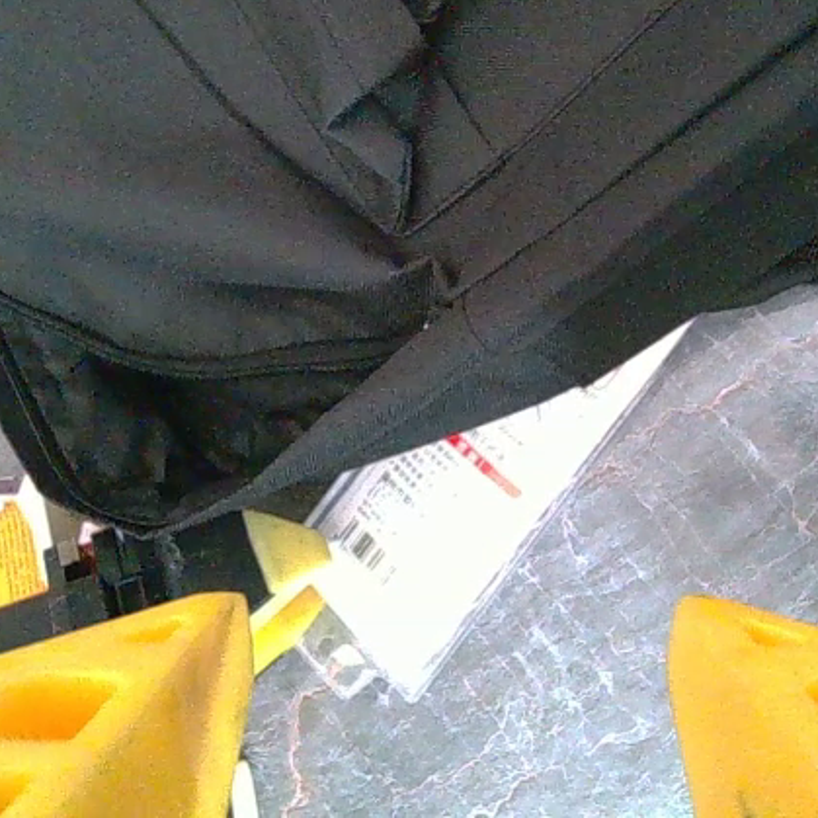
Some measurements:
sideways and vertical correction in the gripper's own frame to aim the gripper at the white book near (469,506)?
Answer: right: 0.2 in / down: 5.0 in
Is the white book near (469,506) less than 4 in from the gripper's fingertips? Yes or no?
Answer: no
